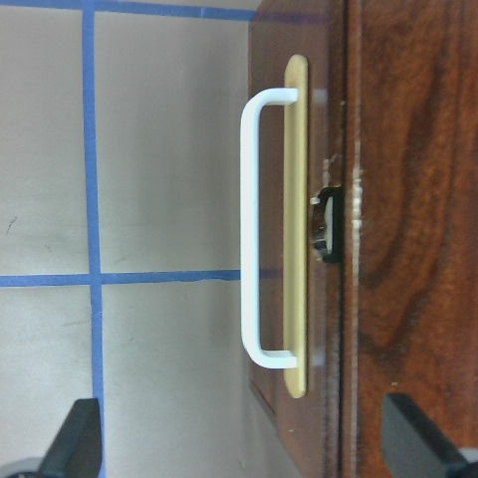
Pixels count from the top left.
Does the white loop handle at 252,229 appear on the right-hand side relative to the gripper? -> yep
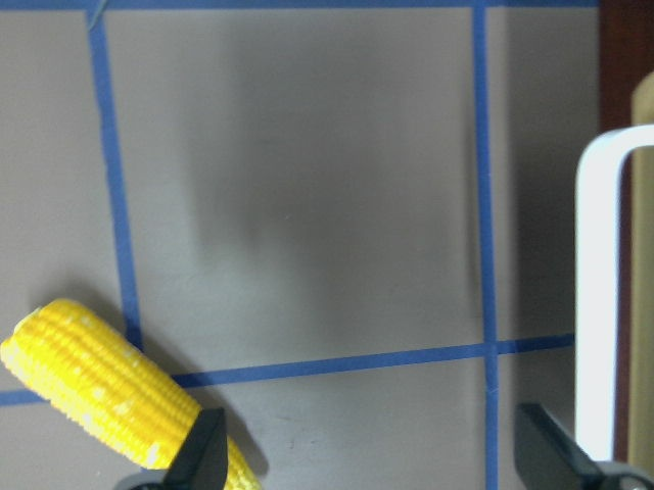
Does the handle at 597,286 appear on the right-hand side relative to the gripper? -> yep
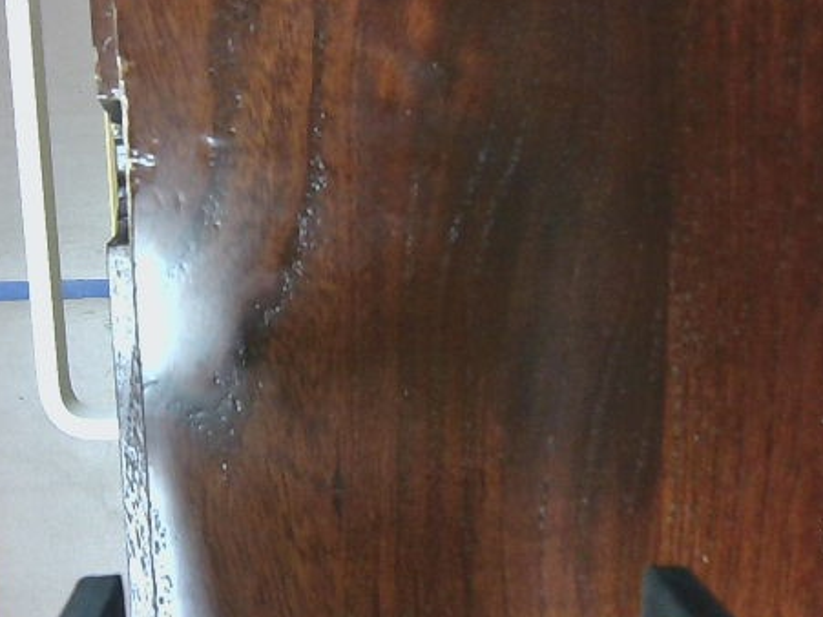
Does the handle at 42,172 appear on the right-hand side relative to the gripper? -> nope
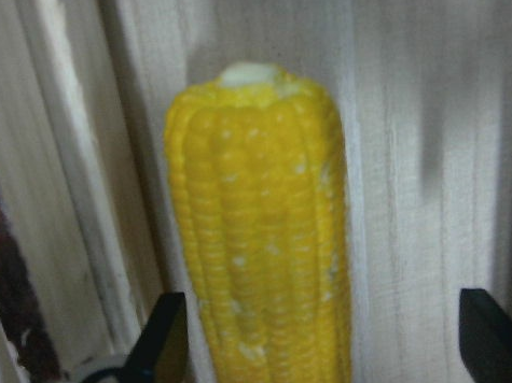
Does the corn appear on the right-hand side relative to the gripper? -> nope
